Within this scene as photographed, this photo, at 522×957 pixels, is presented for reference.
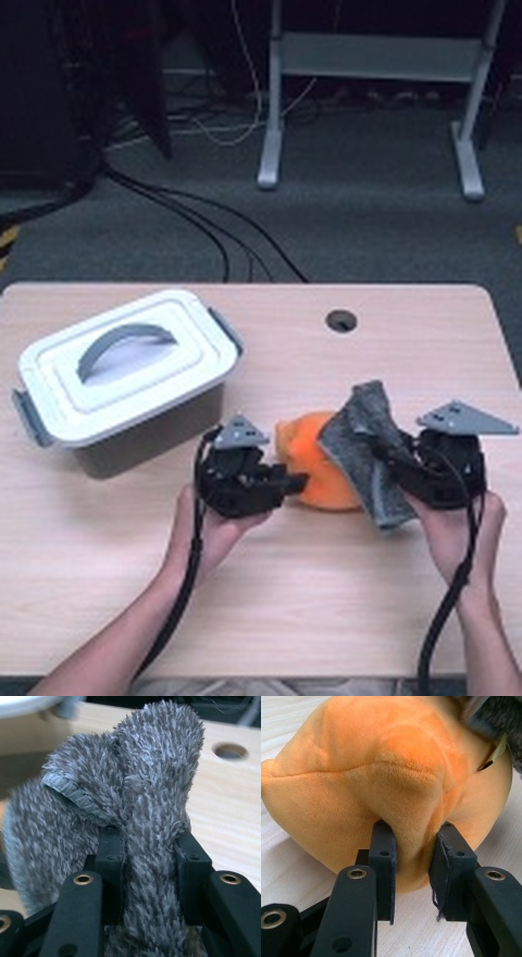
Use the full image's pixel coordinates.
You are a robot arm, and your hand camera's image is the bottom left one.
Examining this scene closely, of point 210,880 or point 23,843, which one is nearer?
point 210,880

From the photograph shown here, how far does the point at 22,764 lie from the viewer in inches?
14.87

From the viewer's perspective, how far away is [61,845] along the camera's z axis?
0.093m

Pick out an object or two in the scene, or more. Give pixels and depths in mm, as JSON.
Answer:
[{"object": "grey shaggy cloth", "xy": [137, 782], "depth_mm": 90}]

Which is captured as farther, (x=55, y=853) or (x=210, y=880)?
(x=55, y=853)

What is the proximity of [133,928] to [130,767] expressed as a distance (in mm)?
59

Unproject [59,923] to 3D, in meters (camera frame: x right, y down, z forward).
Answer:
(-0.016, 0.022, 0.053)

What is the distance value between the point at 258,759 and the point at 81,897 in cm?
37.1

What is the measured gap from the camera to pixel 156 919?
7.5 cm

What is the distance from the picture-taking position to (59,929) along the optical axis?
0.169ft

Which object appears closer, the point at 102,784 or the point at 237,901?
the point at 237,901

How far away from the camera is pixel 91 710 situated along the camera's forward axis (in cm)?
50.7

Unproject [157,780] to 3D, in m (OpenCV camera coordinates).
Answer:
(0.010, -0.018, 0.090)

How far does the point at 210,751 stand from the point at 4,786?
0.318 metres

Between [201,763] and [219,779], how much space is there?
0.040 m

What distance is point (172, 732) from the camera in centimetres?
9.8

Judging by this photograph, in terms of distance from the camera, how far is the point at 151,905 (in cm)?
7.6

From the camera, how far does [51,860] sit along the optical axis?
0.093 metres
